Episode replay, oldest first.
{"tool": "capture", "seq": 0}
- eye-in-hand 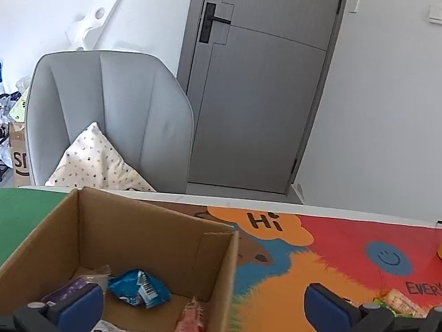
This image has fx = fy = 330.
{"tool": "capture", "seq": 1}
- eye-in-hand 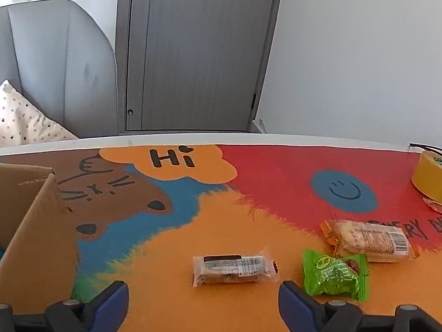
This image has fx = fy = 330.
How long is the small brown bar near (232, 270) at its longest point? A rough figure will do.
I'd say 7cm.

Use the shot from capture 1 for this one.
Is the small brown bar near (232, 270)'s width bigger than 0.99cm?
Yep

